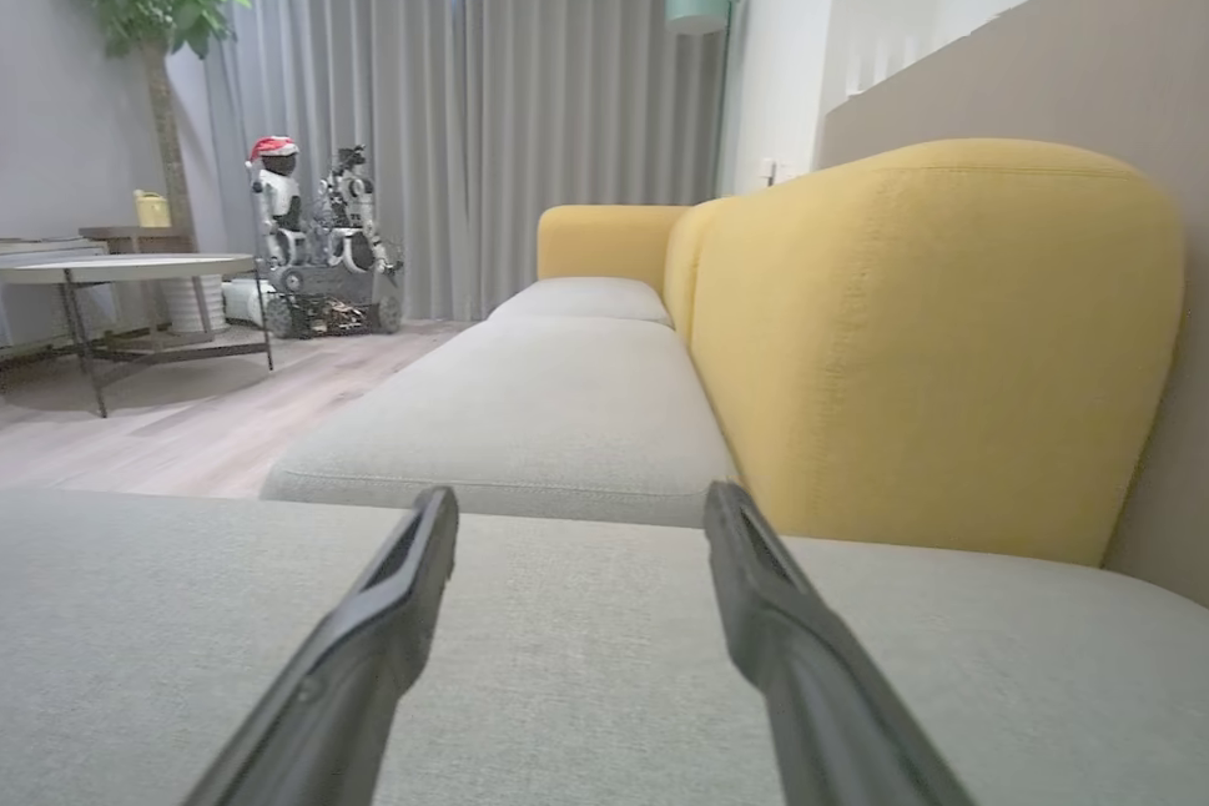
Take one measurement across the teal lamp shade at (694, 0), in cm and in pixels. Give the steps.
Physical size ≈ 27.9 cm
Edge pixels: (666, 0), (729, 0)
Apparent size = 729 − 666 = 63 px
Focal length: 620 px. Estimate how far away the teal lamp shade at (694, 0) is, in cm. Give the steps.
Distance from the camera = focal length × physical size ÷ apparent size = 620 × 27.9 ÷ 63 = 274.6 cm
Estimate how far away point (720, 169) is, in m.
3.353
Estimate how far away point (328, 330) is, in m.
3.236
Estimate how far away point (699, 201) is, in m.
3.492
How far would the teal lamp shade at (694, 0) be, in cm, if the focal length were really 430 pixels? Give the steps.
Distance from the camera = focal length × physical size ÷ apparent size = 430 × 27.9 ÷ 63 = 190.4 cm
